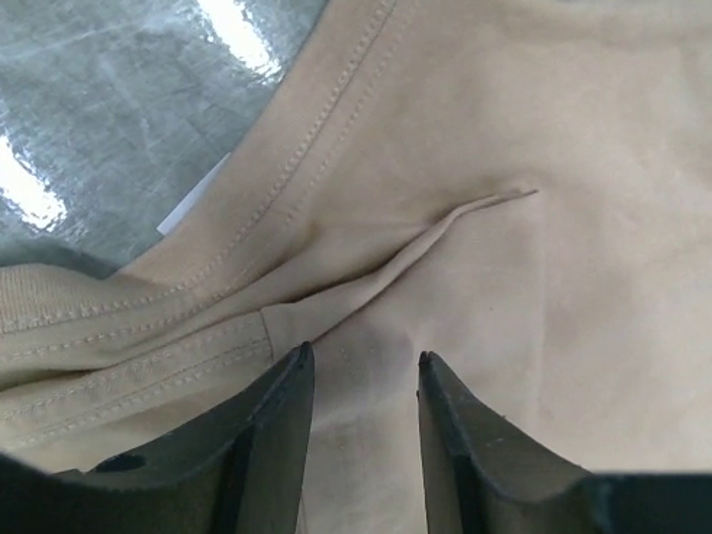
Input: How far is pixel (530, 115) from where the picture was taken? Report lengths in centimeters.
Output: About 18.6 centimeters.
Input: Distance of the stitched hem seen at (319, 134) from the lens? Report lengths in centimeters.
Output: Its depth is about 17.0 centimeters.
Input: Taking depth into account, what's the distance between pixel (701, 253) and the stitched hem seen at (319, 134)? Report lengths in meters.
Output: About 0.166 meters.
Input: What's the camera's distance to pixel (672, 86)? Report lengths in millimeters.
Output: The depth is 198 millimeters.
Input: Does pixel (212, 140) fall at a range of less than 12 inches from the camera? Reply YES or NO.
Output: YES
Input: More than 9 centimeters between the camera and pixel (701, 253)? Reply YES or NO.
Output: YES
